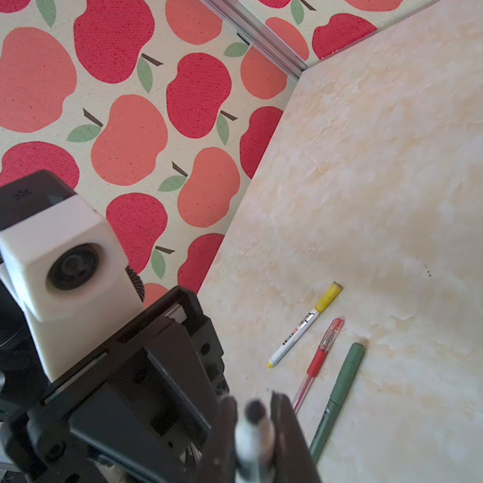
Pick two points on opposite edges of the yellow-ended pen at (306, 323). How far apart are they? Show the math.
Physical span ~ 14.0 cm
Edge pixels: (270, 367), (339, 284)
Apparent span = sqrt((339 - 270)**2 + (367 - 284)**2) = 108 px
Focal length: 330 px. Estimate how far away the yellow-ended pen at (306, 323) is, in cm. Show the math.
Depth = focal length * physical span / apparent span = 330 * 14.0 / 108 = 42.8 cm
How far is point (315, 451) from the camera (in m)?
0.324
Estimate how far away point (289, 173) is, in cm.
63.8
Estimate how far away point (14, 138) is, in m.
0.634
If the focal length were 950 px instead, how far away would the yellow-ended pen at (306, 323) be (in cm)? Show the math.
Depth = focal length * physical span / apparent span = 950 * 14.0 / 108 = 123.1 cm
